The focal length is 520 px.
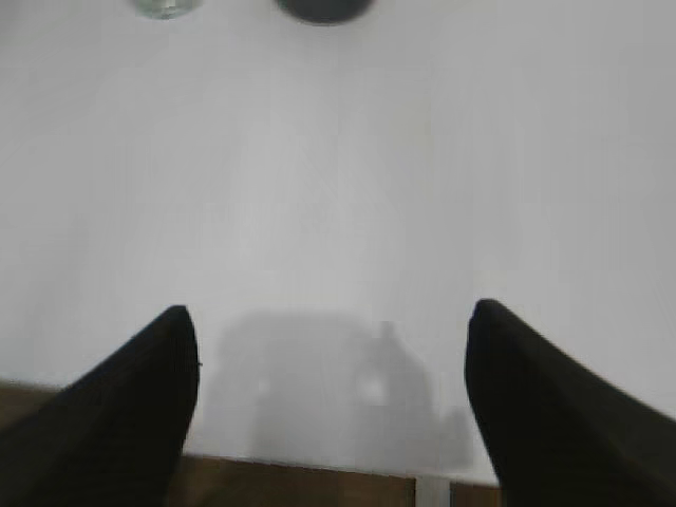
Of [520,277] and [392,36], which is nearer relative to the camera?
[520,277]

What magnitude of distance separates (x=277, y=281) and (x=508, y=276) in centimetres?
13.0

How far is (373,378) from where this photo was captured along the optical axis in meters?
0.265

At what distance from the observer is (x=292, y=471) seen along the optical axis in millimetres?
240

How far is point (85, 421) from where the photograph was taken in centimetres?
7.4

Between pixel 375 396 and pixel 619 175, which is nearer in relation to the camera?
pixel 375 396

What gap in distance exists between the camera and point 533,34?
1.273ft

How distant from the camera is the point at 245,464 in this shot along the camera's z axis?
24.1 cm

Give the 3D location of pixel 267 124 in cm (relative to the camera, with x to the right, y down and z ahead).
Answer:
(-4.8, -7.3, 34.2)

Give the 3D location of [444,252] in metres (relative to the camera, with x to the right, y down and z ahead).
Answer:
(0.060, 0.011, 0.300)

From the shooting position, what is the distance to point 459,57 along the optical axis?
1.232 feet

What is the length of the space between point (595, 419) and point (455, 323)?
209mm

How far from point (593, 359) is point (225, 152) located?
0.796 ft

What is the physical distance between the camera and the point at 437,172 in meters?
0.326

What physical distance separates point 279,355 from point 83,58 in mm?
256

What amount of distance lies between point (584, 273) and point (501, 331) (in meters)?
0.221

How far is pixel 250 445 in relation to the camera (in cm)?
24.8

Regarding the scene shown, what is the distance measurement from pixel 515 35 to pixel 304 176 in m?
0.200

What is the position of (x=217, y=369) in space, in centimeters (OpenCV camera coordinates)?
(-6.3, 6.9, 26.5)

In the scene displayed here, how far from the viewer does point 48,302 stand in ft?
0.916
